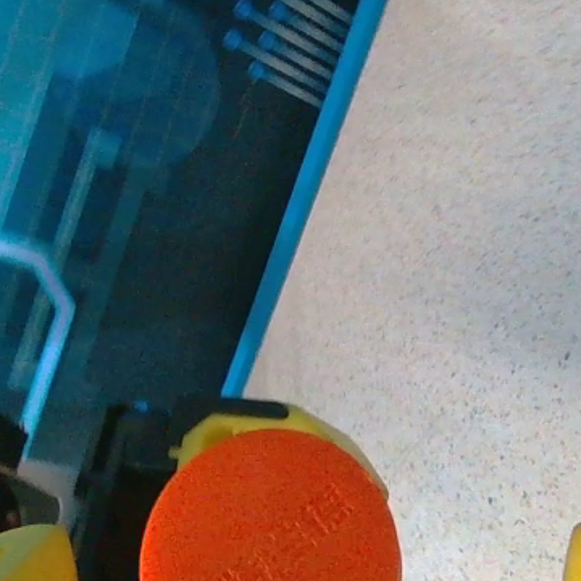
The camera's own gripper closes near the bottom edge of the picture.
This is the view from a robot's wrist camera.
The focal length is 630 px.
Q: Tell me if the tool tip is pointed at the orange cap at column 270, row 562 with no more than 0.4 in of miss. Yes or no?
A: no
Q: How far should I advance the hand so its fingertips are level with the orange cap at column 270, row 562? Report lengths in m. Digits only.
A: 0.017
